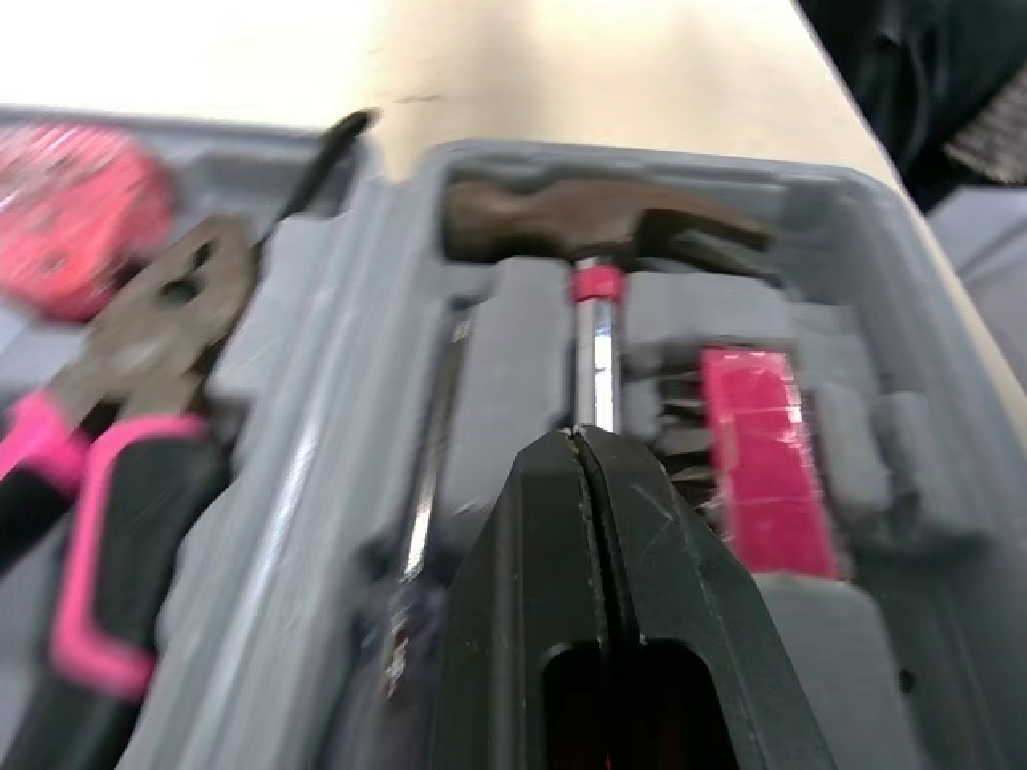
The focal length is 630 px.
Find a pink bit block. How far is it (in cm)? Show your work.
Pixel: (769, 456)
Opposite edges: (717, 475), (812, 453)
Apparent span = √((812 - 717)² + (475 - 453)²) = 98 px
Real span ≈ 1.8 cm
Depth = focal length · real span / apparent span = 630 · 1.8 / 98 = 11.6 cm
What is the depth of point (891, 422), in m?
0.119
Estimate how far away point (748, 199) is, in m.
0.155
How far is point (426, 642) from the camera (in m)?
0.091
